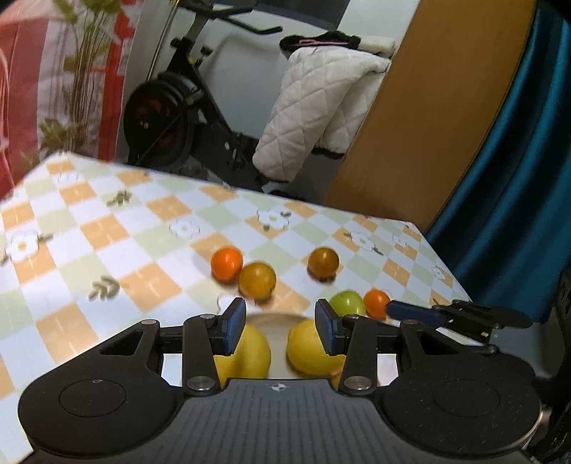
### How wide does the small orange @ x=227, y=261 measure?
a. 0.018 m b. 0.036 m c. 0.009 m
b. 0.036 m

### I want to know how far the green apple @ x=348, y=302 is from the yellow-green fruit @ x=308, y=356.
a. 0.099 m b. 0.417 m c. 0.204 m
a. 0.099 m

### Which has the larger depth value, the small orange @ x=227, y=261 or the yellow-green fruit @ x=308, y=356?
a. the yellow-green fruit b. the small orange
b. the small orange

